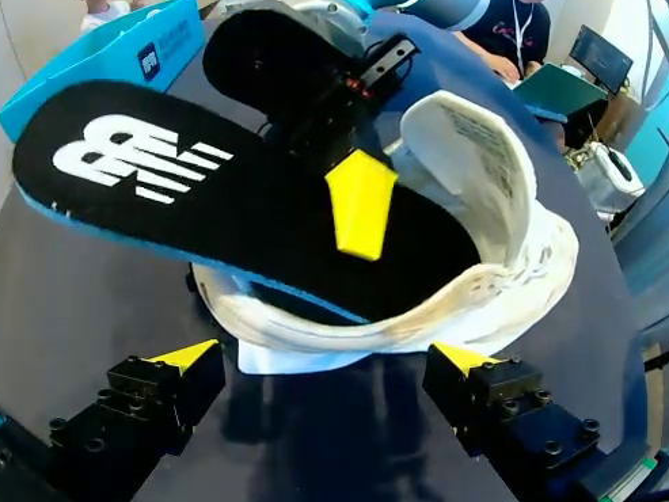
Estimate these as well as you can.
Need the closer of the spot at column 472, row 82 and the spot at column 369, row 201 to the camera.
The spot at column 369, row 201
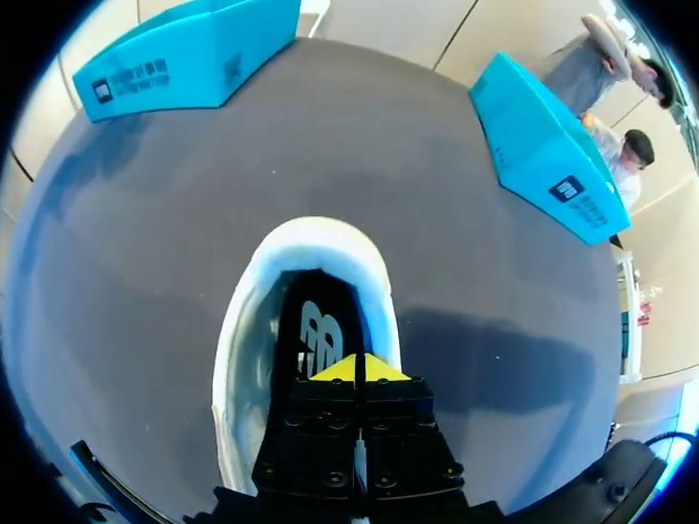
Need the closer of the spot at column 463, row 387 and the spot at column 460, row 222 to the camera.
The spot at column 463, row 387
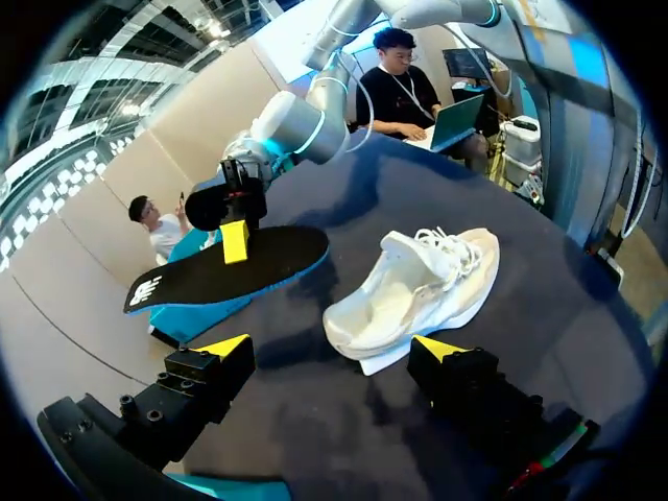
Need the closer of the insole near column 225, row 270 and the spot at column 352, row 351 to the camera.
The insole near column 225, row 270
